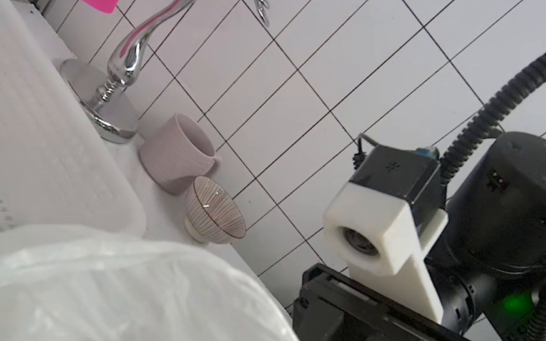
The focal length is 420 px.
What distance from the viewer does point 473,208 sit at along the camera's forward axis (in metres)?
0.265

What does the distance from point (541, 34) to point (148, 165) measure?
57.4 cm

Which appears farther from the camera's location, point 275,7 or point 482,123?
point 275,7

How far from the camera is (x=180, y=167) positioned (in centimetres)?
65.1

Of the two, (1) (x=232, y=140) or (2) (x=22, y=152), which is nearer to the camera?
(2) (x=22, y=152)

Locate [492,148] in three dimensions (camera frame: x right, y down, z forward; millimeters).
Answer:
(120, -10, 265)

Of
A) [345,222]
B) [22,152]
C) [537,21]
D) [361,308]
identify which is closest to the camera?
[345,222]

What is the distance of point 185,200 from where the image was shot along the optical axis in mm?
629

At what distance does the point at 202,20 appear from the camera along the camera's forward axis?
2.383 ft

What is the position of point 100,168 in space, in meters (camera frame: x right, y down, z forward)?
(-0.169, -0.002, 0.394)

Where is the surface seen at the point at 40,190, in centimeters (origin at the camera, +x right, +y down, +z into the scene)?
(-23.9, 1.8, 40.1)

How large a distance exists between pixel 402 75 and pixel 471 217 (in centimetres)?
46.6

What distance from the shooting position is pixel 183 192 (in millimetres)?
682

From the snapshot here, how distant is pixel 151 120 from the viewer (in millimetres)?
767

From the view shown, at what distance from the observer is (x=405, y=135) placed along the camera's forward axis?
28.05 inches

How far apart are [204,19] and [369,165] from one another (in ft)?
1.944

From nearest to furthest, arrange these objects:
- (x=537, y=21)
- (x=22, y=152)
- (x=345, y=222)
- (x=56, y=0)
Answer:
(x=345, y=222) → (x=22, y=152) → (x=537, y=21) → (x=56, y=0)

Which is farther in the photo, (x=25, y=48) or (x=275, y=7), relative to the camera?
(x=275, y=7)

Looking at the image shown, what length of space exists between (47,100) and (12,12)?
3.87 inches

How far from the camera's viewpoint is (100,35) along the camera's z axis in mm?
733

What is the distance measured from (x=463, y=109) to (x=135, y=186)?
1.629ft

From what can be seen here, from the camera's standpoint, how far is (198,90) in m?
0.746

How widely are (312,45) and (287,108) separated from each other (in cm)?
9.7
